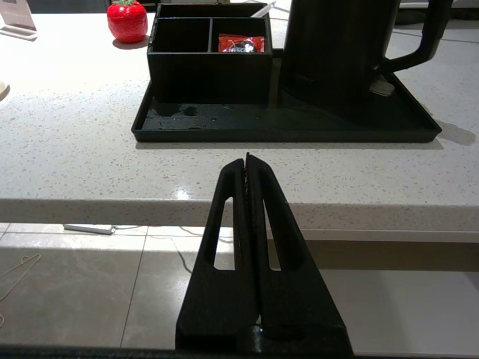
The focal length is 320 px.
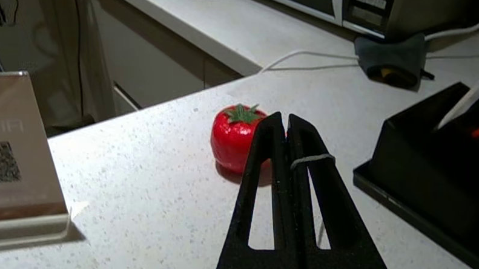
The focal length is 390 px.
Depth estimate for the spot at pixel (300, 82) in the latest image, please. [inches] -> 25.0
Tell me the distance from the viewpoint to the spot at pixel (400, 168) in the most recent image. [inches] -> 15.4
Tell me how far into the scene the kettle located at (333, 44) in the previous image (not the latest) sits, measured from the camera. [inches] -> 15.1
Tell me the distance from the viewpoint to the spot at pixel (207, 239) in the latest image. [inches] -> 14.8
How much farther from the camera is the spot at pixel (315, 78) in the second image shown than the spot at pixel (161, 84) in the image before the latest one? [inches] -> 9.4
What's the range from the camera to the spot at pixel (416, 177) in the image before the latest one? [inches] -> 12.9
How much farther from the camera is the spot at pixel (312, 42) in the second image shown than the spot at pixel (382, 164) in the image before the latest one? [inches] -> 16.7
